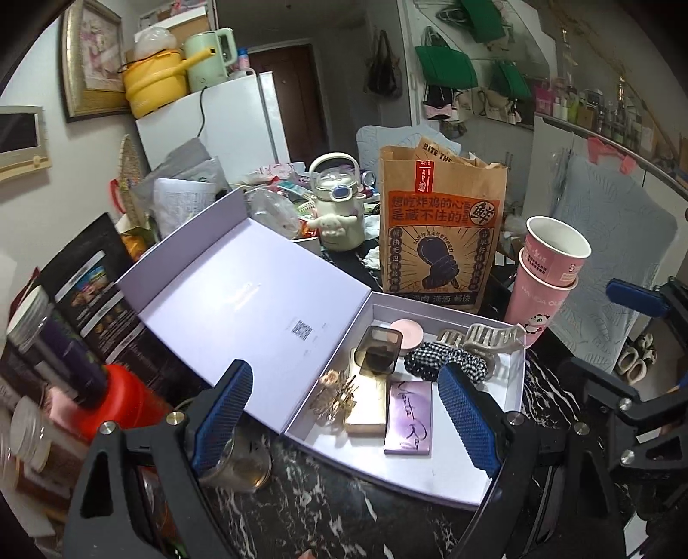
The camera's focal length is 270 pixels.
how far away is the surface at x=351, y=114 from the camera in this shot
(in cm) 258
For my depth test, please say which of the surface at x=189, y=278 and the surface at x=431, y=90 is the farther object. surface at x=431, y=90
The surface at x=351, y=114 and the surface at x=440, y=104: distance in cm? 151
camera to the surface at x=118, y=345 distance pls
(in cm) 23
